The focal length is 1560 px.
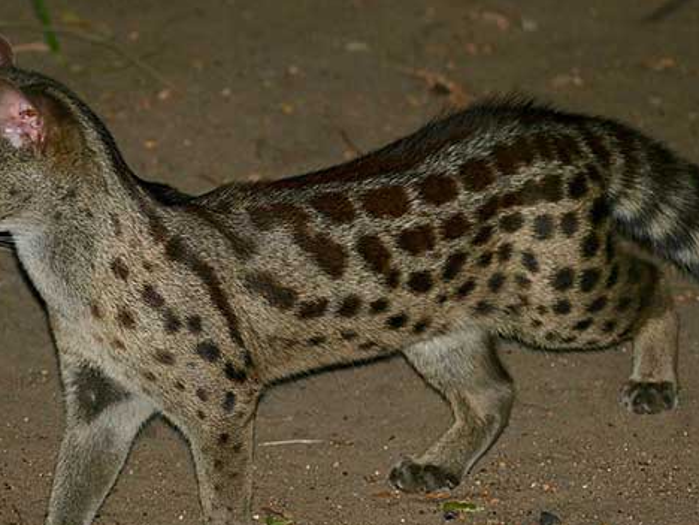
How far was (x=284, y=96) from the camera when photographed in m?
9.47

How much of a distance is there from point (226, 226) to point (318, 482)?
122cm

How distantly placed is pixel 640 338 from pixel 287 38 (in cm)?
369

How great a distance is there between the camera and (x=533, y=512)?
6550 millimetres

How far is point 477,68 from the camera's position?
9.84 m

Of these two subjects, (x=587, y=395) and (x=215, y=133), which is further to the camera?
(x=215, y=133)

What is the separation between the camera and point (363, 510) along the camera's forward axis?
6605mm

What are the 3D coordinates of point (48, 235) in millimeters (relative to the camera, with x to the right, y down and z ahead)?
(-1176, -105, 6093)

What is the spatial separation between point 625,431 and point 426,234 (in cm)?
143

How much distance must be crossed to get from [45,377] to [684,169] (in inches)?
123

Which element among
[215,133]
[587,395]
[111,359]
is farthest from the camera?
[215,133]

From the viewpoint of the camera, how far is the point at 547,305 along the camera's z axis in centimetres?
670

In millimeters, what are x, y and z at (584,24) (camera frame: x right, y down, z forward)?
(1562, -1577, 10432)

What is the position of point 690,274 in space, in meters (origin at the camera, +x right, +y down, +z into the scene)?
(1.59, 0.06, 7.32)

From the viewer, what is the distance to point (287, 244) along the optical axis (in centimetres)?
638

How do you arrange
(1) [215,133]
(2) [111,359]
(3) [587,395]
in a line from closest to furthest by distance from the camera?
1. (2) [111,359]
2. (3) [587,395]
3. (1) [215,133]

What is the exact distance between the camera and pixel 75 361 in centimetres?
633

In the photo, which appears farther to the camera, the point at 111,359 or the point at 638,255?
the point at 638,255

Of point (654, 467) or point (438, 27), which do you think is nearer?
point (654, 467)

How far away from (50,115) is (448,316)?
1929mm

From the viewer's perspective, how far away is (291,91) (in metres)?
9.53

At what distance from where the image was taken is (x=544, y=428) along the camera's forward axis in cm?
713

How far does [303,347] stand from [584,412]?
4.86 feet
